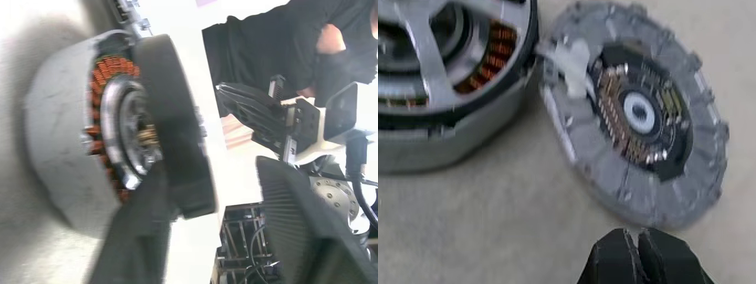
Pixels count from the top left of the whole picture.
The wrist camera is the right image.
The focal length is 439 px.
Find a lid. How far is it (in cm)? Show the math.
Location: (638, 118)
Edge pixels: (589, 1), (682, 226)
Size in the image = sqrt((682 - 589)^2 + (226 - 1)^2) = 243 px
True size: about 8.9 cm
Distance = focal length * true size / size in the image = 439 * 8.9 / 243 = 16.1 cm
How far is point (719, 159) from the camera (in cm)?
17.0
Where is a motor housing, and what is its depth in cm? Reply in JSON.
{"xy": [379, 146], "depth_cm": 11.4}
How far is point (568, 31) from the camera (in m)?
0.149
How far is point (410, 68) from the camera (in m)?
0.114
